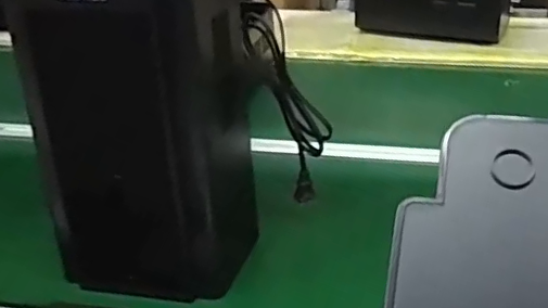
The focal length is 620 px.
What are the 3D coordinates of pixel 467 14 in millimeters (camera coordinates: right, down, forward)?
(456, -329, 1404)

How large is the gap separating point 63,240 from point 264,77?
292 mm

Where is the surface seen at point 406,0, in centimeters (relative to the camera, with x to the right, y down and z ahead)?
(32.3, -37.4, 146.6)

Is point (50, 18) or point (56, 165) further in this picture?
point (56, 165)

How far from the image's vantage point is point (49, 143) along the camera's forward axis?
0.69 m

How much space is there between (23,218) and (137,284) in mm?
333

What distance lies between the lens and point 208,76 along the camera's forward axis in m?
0.65

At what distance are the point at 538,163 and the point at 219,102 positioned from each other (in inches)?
21.52

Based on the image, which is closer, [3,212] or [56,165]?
[56,165]

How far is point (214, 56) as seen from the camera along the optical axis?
64.4cm

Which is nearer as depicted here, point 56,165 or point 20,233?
point 56,165

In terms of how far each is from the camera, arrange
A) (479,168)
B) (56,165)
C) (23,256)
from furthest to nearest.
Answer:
(23,256) → (56,165) → (479,168)

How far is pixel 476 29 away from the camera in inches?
55.21

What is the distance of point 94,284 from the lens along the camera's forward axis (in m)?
0.75

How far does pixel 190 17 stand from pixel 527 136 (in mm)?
469

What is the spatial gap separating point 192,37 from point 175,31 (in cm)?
2.3

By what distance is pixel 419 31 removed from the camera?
1.47 meters

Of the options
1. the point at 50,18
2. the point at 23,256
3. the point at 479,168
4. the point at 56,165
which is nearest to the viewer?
the point at 479,168

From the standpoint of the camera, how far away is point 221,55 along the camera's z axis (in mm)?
658

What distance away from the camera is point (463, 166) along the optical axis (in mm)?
163

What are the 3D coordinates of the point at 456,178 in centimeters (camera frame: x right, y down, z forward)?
(4.9, 0.7, 16.2)

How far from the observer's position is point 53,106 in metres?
0.66

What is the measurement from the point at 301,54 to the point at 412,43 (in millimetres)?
265
